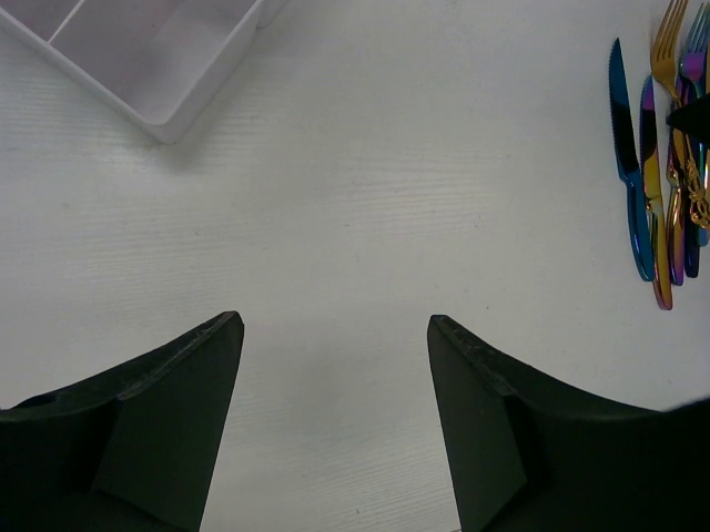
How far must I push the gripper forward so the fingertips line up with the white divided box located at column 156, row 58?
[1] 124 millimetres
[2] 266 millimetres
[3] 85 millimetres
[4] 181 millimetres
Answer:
4
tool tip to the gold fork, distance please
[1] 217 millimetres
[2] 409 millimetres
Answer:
2
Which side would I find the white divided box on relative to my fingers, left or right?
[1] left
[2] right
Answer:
1
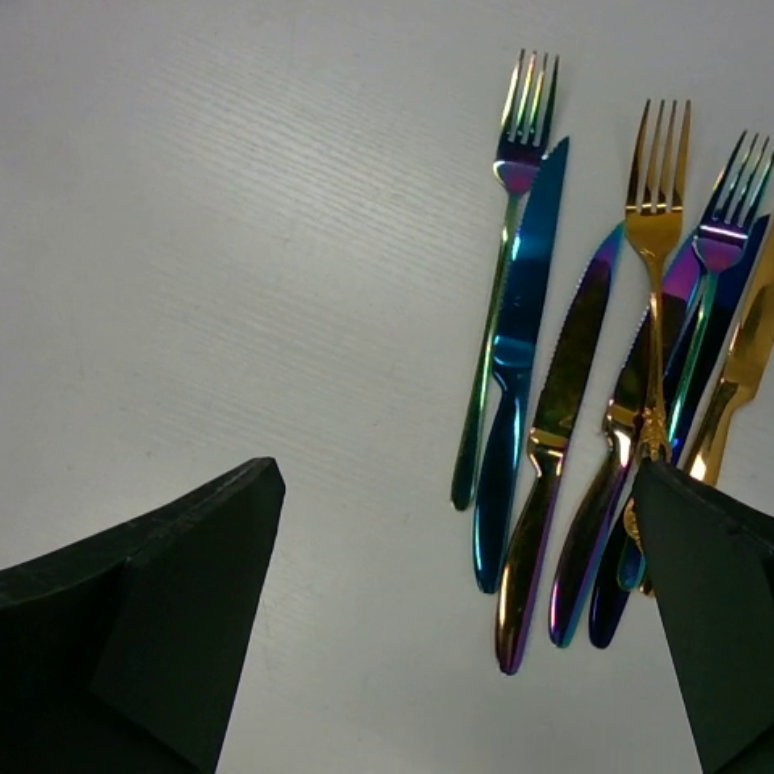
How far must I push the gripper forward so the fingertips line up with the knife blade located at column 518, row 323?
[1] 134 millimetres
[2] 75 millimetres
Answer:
1
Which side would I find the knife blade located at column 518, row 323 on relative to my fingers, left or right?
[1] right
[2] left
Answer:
1
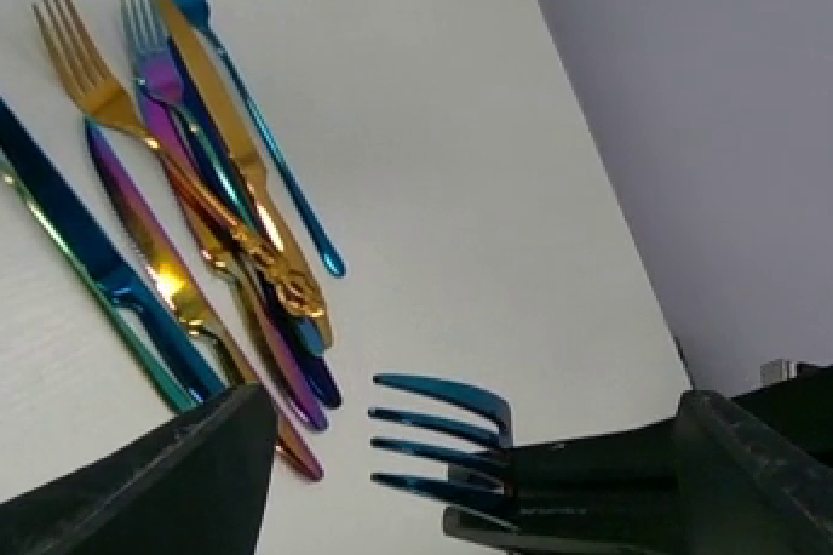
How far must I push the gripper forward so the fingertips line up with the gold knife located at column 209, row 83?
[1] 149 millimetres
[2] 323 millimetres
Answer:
2
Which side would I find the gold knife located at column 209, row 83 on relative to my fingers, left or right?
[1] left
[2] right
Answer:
1
